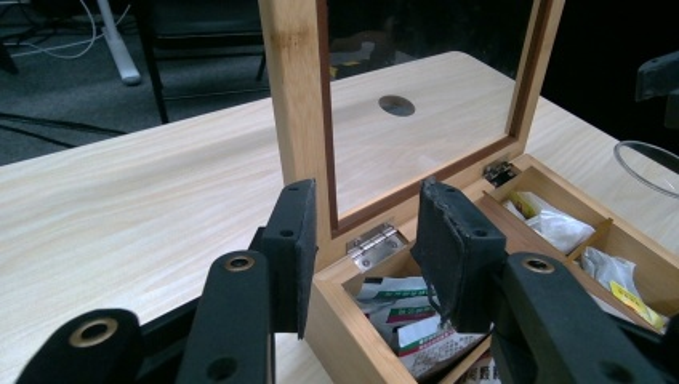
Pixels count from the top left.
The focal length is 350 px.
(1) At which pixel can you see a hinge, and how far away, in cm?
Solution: x=372, y=242, 21 centimeters
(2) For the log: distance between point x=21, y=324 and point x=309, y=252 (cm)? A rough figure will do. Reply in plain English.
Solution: Somewhere around 24 centimeters.
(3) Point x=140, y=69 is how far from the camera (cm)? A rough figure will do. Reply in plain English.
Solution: Roughly 152 centimeters from the viewpoint.
